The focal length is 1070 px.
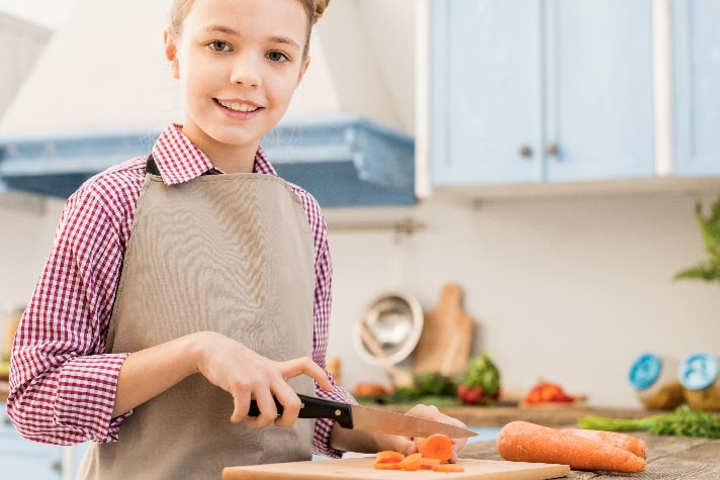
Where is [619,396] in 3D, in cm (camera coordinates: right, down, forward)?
(85, 52, 355)

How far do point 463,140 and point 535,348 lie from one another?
78cm

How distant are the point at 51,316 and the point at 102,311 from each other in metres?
0.08

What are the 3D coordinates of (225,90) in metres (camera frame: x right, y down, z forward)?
(-0.16, -0.18, 1.28)

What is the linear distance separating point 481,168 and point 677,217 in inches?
27.3

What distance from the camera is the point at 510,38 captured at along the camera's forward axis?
335 centimetres

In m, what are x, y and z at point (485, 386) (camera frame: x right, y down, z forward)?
(0.38, 0.44, 3.26)

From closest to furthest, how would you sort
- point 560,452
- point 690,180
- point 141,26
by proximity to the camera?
1. point 560,452
2. point 690,180
3. point 141,26

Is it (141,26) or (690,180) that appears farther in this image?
(141,26)

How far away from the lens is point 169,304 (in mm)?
1232

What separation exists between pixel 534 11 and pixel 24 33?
212 centimetres

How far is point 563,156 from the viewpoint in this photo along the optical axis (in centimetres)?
326

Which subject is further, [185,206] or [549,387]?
[549,387]

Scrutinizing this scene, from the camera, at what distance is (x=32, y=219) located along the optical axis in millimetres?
4412

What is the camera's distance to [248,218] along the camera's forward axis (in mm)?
1290

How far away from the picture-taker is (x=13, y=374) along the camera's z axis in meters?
1.15

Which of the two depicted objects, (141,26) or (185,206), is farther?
(141,26)

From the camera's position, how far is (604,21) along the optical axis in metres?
3.24

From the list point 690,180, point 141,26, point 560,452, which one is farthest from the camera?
point 141,26

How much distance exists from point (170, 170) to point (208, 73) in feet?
0.41

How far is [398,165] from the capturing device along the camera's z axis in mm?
3617

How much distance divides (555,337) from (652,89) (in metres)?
0.92

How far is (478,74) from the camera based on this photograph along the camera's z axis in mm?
3376
